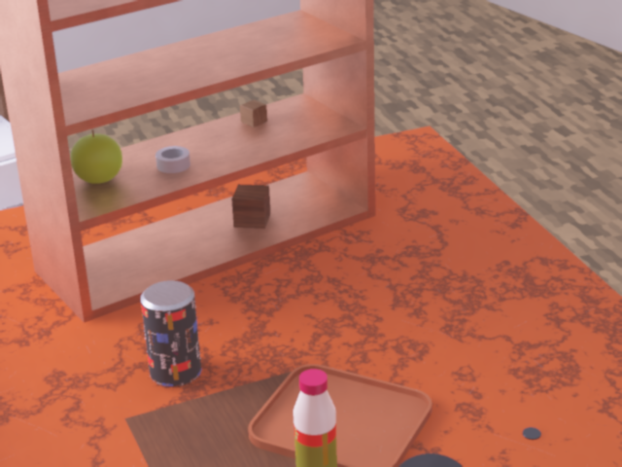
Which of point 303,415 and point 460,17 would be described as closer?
point 303,415

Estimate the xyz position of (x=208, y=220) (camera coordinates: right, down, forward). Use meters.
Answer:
(-0.157, -0.020, 1.925)

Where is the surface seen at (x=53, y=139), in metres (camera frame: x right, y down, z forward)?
(-0.325, -0.119, 1.588)

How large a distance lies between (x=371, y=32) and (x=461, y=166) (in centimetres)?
37.4

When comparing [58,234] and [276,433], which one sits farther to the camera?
[58,234]

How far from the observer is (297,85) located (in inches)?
169.87

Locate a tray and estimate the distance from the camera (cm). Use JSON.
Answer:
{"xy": [361, 415], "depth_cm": 151.2}

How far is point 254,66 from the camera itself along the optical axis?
5.669 feet

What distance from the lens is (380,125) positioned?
4.010 m

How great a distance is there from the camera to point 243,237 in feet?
6.151

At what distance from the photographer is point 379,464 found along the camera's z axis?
143.3cm

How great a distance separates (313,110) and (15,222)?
500mm

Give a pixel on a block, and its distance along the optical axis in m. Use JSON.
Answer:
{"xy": [254, 113], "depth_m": 1.874}

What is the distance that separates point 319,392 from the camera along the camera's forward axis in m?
1.334

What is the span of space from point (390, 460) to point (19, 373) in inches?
19.92

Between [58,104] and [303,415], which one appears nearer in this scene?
[303,415]

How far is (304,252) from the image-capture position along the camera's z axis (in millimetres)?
1859

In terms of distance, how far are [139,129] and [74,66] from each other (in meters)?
0.541

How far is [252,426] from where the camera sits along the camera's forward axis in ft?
4.892
